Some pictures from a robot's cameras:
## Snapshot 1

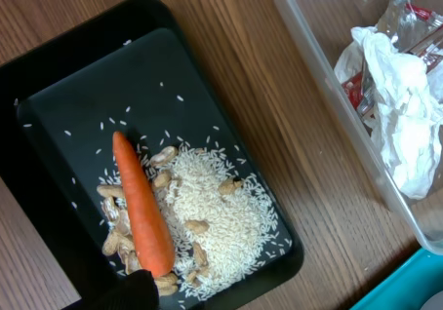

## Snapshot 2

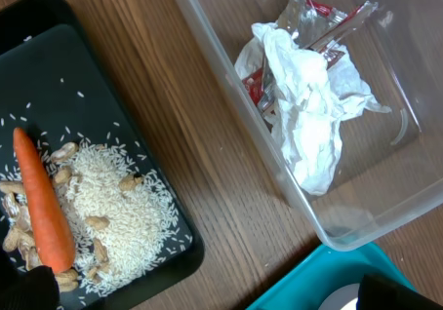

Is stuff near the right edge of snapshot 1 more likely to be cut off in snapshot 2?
No
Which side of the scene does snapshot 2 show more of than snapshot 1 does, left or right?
Right
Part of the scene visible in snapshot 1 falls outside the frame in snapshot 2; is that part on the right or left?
Left
